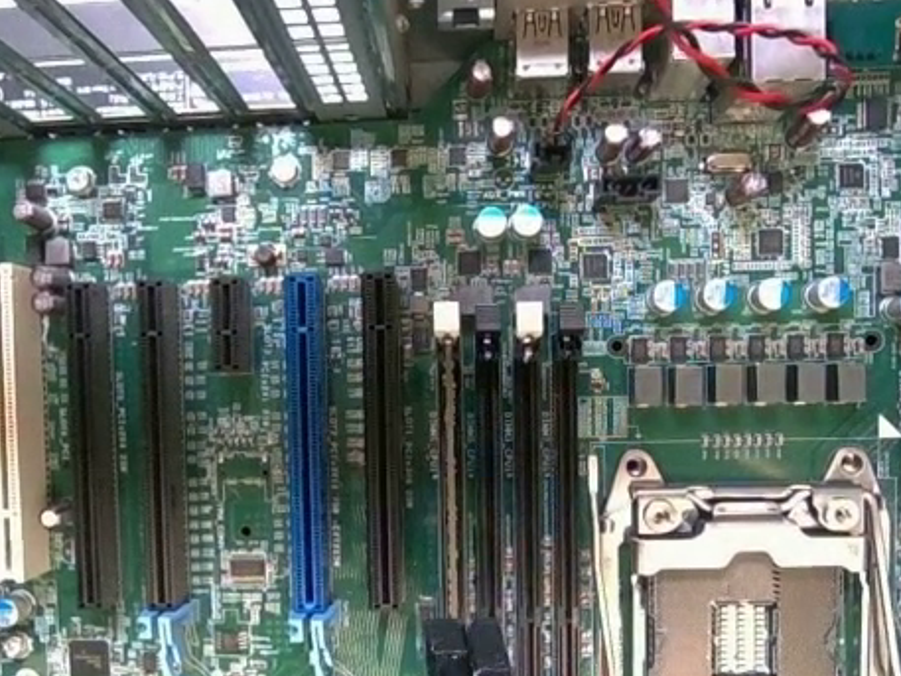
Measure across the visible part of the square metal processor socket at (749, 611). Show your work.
Physical span ≈ 7.4 cm
Opposite edges: (602, 613), (892, 610)
Span in pixels = √((892 − 602)² + (613 − 610)²) = 290 px
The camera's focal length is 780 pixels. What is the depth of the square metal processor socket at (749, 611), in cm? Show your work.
Depth = focal length × physical span ÷ span in pixels = 780 × 7.4 ÷ 290 = 19.9 cm
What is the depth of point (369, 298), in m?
0.20
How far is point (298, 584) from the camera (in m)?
0.21
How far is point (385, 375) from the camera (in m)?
0.21
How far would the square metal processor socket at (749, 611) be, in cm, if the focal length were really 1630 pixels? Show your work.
Depth = focal length × physical span ÷ span in pixels = 1630 × 7.4 ÷ 290 = 41.6 cm
